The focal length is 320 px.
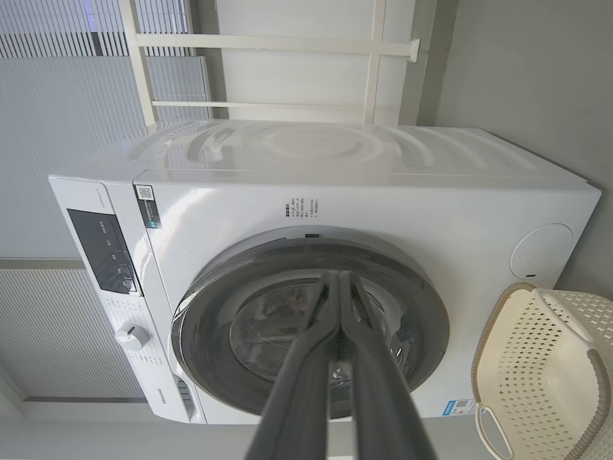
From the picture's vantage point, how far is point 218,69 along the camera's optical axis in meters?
1.045

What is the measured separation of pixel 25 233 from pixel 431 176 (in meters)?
1.724

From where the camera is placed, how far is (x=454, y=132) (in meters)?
0.642

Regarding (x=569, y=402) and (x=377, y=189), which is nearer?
(x=377, y=189)

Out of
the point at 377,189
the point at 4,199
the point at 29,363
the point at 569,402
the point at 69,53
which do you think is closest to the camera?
the point at 377,189

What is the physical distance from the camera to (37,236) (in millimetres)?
1421

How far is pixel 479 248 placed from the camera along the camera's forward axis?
1.476 ft

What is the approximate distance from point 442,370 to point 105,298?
2.068 ft

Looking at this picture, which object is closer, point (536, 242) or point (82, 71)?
point (536, 242)

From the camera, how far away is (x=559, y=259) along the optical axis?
1.494ft

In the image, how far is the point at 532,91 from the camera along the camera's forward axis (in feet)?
1.861

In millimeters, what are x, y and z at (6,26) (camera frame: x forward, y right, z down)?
(1033, -995, -674)

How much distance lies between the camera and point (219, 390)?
57.7 centimetres

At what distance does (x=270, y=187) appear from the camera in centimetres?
40.9

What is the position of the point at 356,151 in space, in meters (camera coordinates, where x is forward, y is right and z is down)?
(0.521, 0.086, -0.132)

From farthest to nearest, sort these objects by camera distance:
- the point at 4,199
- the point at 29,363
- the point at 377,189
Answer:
1. the point at 29,363
2. the point at 4,199
3. the point at 377,189

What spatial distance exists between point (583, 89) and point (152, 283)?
2.468 feet

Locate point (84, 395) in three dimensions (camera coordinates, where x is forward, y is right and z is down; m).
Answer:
(1.894, -1.309, 0.977)

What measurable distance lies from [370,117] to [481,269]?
0.709 m

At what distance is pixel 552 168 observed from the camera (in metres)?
0.462

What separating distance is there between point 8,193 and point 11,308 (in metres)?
0.650

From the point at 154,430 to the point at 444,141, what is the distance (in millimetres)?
1969

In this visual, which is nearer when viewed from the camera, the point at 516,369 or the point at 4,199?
the point at 516,369
